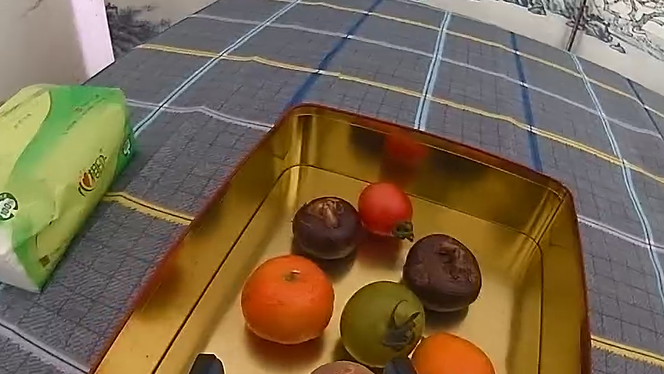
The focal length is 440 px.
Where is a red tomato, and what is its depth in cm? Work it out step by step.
Location: (384, 205)
Endpoints: (359, 210), (412, 210)
Size in pixels = 412 - 359 = 53 px
Physical size: about 3.0 cm
Depth = focal length * physical size / size in pixels = 440 * 3.0 / 53 = 24.9 cm
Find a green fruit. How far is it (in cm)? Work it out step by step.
Location: (380, 321)
Endpoints: (353, 295), (410, 352)
Size in pixels = sqrt((410 - 353)^2 + (352 - 295)^2) = 81 px
Physical size: about 3.4 cm
Depth = focal length * physical size / size in pixels = 440 * 3.4 / 81 = 18.5 cm
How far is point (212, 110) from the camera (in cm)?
33.4
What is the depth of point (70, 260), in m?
0.228
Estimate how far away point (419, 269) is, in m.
0.210
